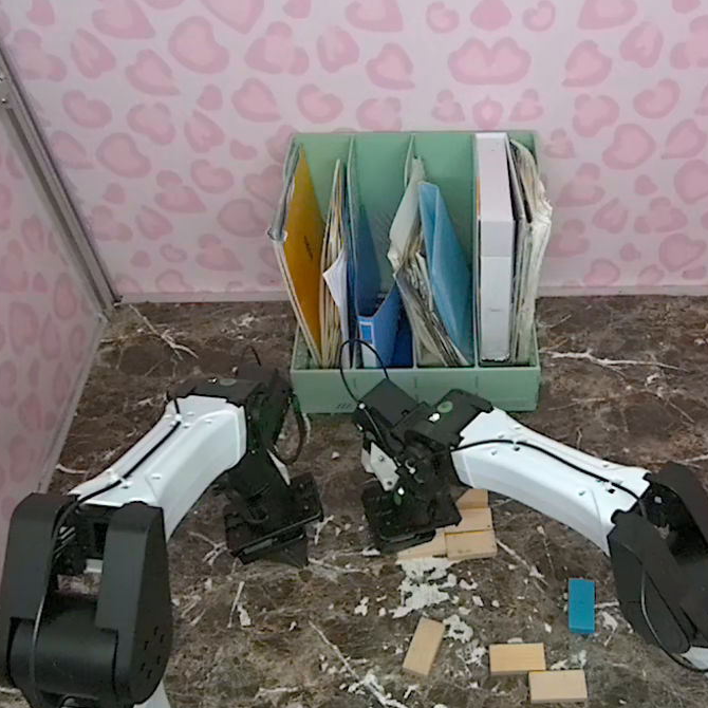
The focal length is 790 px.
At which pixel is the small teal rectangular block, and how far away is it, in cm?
(583, 595), 91.6 cm
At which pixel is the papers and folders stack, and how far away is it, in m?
(389, 266), 0.957 m
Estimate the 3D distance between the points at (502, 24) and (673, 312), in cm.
50.6
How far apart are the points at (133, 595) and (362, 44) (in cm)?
72.6
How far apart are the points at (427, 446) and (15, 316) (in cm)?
64.6
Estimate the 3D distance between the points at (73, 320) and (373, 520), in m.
0.64
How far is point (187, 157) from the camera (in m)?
1.09
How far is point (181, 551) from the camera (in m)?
0.96
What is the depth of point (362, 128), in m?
1.06
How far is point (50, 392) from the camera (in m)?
1.13
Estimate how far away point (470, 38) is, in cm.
96.6
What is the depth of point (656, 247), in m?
1.21
